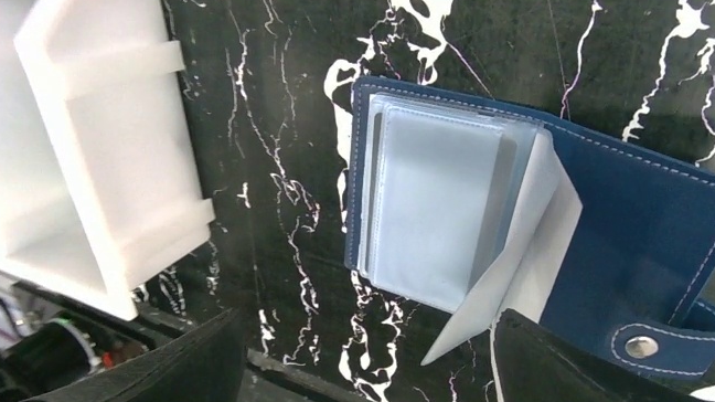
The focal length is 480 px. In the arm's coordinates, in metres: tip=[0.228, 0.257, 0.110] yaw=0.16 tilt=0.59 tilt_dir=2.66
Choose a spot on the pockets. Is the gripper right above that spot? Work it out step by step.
Pockets: pixel (429, 209)
Spot straight below the gripper: (455, 218)
Gap right in the picture ≈ -0.012 m
Gap up in the picture ≈ 0.003 m
Picture right, in the arm's axes = (cos(yaw), sin(yaw)) = (cos(0.16), sin(0.16)) = (0.987, 0.159)
Picture up, in the arm's axes = (-sin(yaw), cos(yaw)) = (-0.159, 0.987)
Move = gap right × picture right + gap up × picture up = -0.012 × (0.987, 0.159) + 0.003 × (-0.159, 0.987) = (-0.012, 0.001) m
Goal = tip + move = (0.228, 0.257) + (-0.012, 0.001) = (0.216, 0.258) m
Distance to move = √((-0.012)² + 0.001²) = 0.012 m
Lined up (within 0.02 m)? 0.012 < 0.02, so yes
